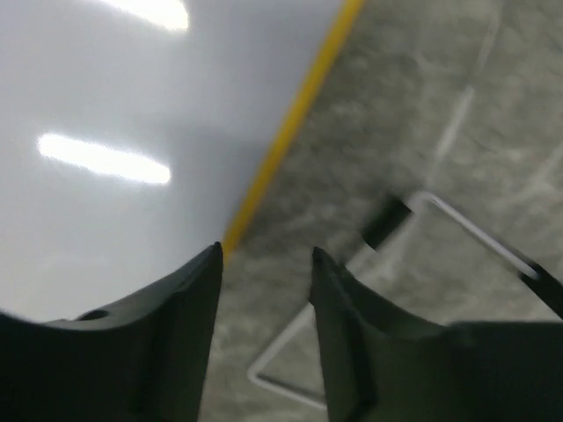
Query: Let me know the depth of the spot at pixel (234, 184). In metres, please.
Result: Maybe 0.153 metres.
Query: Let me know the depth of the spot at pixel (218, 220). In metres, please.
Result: Maybe 0.160 metres.
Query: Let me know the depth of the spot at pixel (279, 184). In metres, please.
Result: Maybe 0.156 metres.
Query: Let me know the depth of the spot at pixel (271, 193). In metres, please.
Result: Maybe 0.158 metres.
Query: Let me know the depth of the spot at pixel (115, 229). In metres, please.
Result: Maybe 0.155 metres.
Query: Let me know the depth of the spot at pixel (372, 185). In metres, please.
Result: Maybe 0.163 metres.
